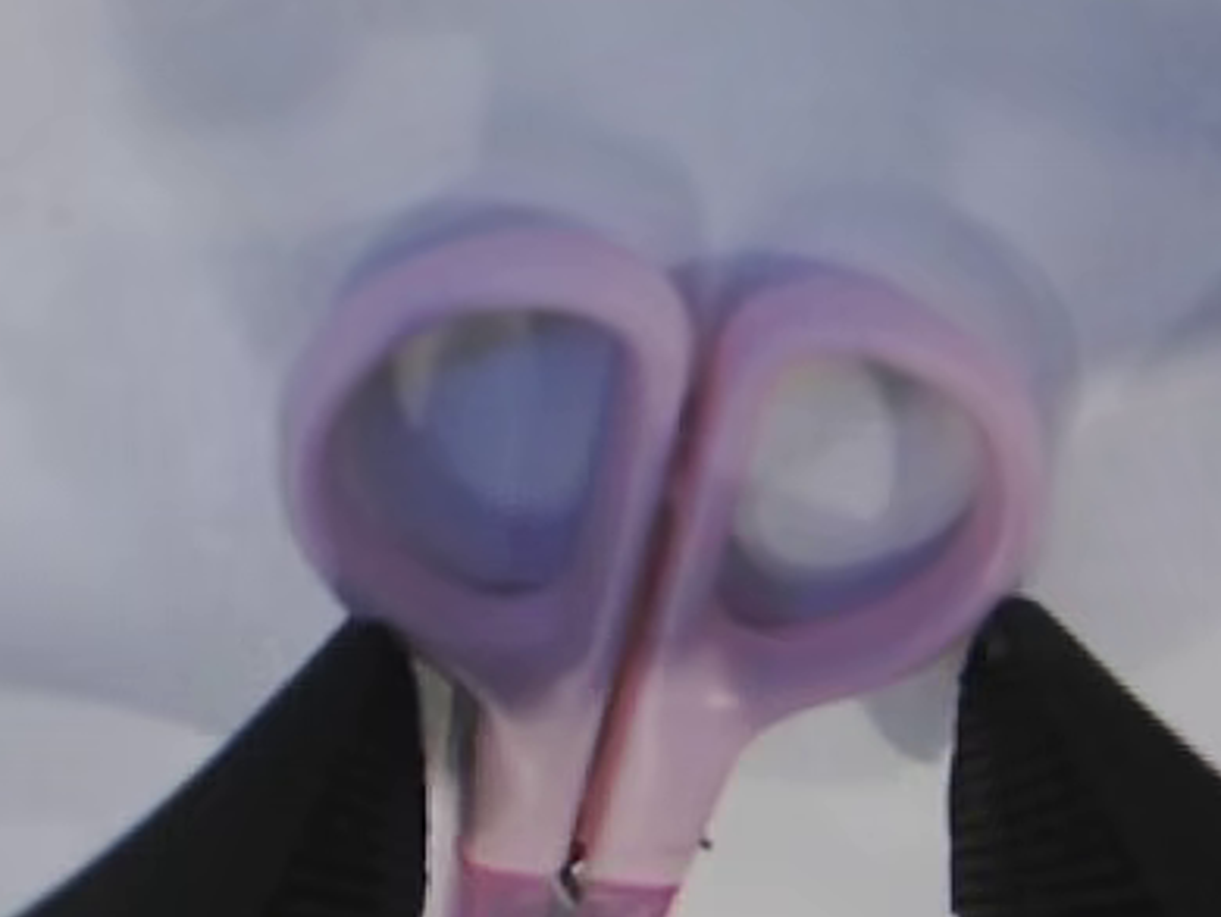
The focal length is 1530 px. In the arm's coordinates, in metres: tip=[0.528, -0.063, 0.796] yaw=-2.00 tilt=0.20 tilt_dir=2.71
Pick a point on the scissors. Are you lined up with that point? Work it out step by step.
Scissors: pixel (615, 643)
Spot straight below the gripper: (680, 647)
Offset right in the image ≈ -0.005 m
Offset up in the image ≈ 0.001 m
Image right, in the arm's axes = (cos(yaw), sin(yaw)) = (cos(-2.00), sin(-2.00)) = (-0.416, -0.909)
Image up, in the arm's axes = (-sin(yaw), cos(yaw)) = (0.909, -0.416)
Move = offset right · image right + offset up · image up = -0.005 · (-0.416, -0.909) + 0.001 · (0.909, -0.416) = (0.003, 0.004) m
Goal = tip + move = (0.528, -0.063) + (0.003, 0.004) = (0.531, -0.059) m
Distance to move = √(0.003² + 0.004²) = 0.005 m
Lined up (within 0.02 m)? 0.005 < 0.02, so yes
